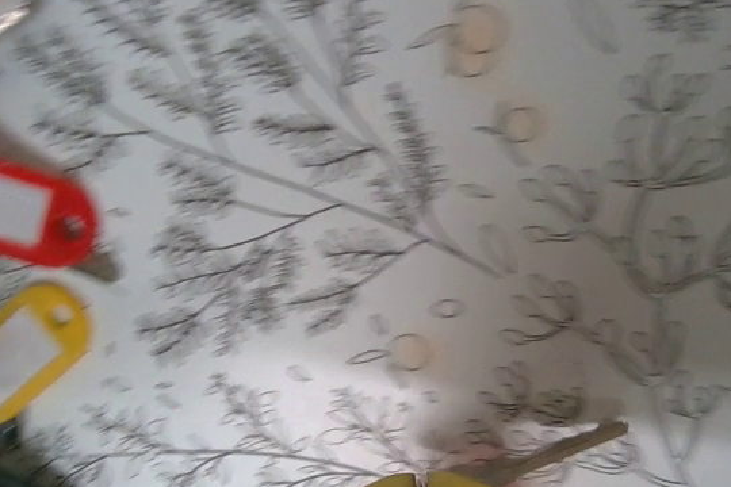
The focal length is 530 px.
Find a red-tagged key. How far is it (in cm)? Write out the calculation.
Position in the image: (35, 217)
Opposite edges: (21, 260), (41, 173)
Apparent size = √((41 − 21)² + (260 − 173)²) = 89 px
True size ≈ 2.2 cm
Distance = focal length × true size / apparent size = 530 × 2.2 / 89 = 13.1 cm
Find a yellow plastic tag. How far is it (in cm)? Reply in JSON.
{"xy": [38, 334], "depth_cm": 13.8}
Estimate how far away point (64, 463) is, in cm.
14.6
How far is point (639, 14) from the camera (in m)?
0.099
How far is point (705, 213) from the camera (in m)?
0.105
